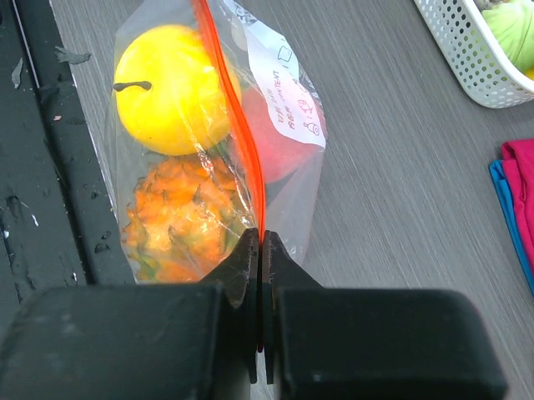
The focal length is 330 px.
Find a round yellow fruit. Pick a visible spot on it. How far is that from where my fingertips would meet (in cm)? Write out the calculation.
Where the fingertips would meet: pixel (262, 239), depth ~ 14.9 cm
Round yellow fruit: pixel (171, 102), depth ~ 18.1 cm
Forward = object depth - fingertip depth = 18.1 - 14.9 = 3.2 cm
Right of the fingertips ~ -5.1 cm
Down from the fingertips ~ -7.2 cm
Total distance = sqrt(forward**2 + right**2 + down**2) = sqrt(3.2**2 + (-5.1)**2 + (-7.2)**2) = 9.4 cm
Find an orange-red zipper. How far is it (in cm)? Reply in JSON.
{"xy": [253, 162], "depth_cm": 14.8}
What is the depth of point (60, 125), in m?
0.361
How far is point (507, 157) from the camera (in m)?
0.428
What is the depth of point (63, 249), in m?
0.325
